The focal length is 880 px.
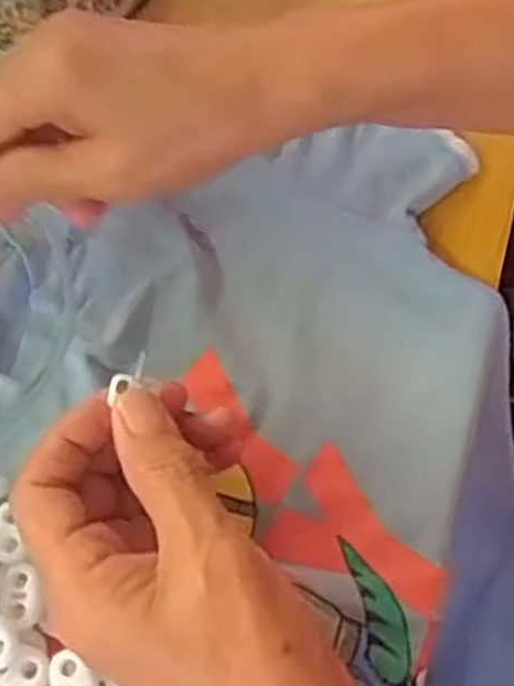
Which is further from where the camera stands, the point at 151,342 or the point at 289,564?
the point at 151,342

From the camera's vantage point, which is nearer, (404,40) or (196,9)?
(404,40)

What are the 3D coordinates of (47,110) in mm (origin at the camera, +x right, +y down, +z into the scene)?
(-73, -81, 298)

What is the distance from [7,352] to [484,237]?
0.208m

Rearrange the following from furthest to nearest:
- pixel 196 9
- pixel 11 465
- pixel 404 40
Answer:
pixel 196 9, pixel 11 465, pixel 404 40

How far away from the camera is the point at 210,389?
1.161 ft

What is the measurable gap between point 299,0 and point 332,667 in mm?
377

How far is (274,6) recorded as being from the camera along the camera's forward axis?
1.672 ft

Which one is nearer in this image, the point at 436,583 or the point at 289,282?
the point at 436,583

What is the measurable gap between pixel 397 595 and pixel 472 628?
110 mm

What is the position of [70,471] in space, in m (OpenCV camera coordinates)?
(-0.061, 0.042, 0.286)

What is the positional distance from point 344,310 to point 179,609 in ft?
0.529

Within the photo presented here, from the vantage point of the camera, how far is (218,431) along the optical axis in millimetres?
307

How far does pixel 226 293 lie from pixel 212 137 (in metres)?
0.091

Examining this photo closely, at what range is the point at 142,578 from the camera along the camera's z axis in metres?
0.262

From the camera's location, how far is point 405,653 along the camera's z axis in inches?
12.45

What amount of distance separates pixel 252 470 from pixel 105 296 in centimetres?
9.8

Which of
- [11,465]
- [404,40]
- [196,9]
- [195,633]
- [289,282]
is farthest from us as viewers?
[196,9]

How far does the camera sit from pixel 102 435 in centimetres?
29.3

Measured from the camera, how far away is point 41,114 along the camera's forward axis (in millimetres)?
299

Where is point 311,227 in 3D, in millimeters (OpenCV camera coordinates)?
(24, -51, 386)

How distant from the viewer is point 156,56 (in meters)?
0.292

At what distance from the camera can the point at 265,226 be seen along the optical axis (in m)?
0.386
